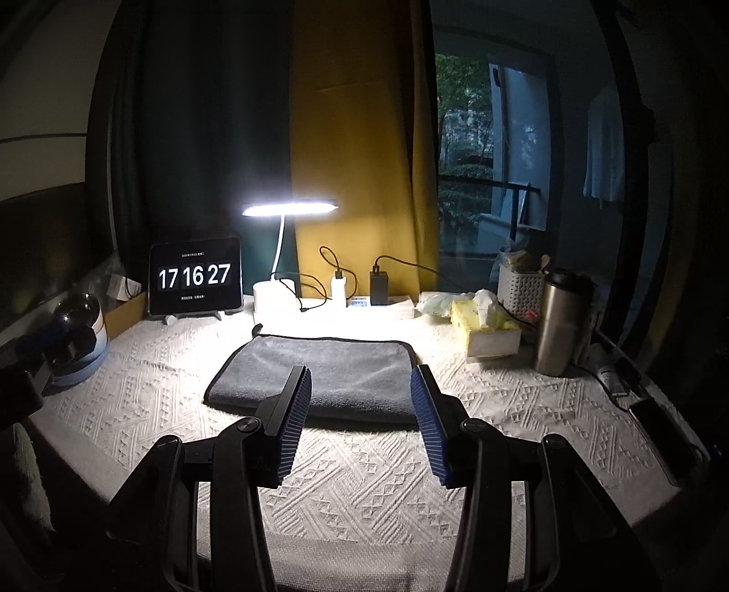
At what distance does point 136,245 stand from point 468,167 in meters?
2.507

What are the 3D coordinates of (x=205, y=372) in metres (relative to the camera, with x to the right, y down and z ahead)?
(-0.256, 0.125, 0.400)

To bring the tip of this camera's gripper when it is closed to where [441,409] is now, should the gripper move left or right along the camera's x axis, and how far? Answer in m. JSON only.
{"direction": "right", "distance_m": 0.026}

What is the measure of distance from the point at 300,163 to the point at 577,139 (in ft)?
6.882

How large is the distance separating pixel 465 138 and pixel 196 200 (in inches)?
92.85

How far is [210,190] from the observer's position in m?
0.581

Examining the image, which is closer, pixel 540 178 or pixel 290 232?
pixel 290 232

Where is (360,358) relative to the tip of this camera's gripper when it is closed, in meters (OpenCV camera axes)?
(-0.002, 0.063, 0.315)

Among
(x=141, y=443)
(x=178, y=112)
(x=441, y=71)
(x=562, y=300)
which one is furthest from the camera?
(x=441, y=71)

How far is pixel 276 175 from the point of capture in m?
0.570

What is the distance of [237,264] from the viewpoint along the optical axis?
614mm

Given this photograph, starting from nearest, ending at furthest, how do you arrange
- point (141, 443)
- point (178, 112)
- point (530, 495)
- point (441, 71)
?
1. point (530, 495)
2. point (141, 443)
3. point (178, 112)
4. point (441, 71)

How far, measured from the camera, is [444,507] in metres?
0.205

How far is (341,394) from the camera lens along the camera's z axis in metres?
0.335

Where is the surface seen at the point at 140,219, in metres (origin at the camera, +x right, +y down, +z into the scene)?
(-0.608, -0.214, 0.573)

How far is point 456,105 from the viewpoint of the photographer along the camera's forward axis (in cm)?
197.2

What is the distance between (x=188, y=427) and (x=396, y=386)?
0.288 metres

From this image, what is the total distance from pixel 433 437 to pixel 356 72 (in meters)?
0.603

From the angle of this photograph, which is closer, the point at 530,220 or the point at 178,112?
the point at 178,112

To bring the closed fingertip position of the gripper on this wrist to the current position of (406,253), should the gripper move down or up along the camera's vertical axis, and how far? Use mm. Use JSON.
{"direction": "up", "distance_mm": 129}

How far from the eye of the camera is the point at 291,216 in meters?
0.610

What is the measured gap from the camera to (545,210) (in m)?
1.892

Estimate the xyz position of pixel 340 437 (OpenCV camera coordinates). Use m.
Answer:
(-0.024, 0.167, 0.302)

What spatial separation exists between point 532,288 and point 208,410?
631mm

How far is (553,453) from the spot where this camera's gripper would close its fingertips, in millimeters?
91

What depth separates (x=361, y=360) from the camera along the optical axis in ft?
1.438

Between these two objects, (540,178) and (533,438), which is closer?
(533,438)
